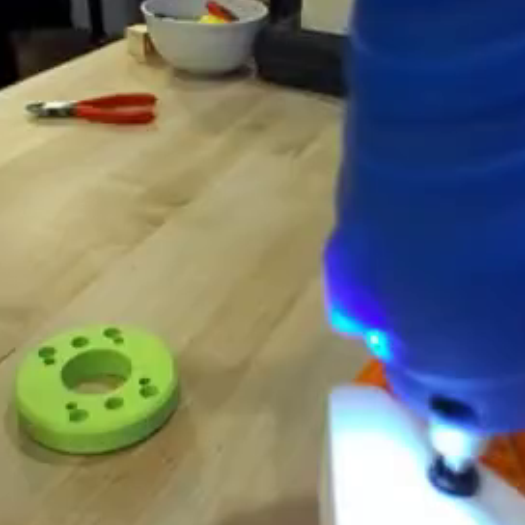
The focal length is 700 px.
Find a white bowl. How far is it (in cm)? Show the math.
Position in the image: (205, 49)
Edge pixels: (151, 33), (255, 33)
Apparent span = 255 − 151 = 104 px
Actual span ≈ 12.2 cm
Distance from the camera = focal length × actual span ÷ apparent span = 700 × 12.2 ÷ 104 = 82.1 cm
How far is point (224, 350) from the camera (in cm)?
43.8
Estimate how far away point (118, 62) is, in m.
0.888
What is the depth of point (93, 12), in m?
2.635
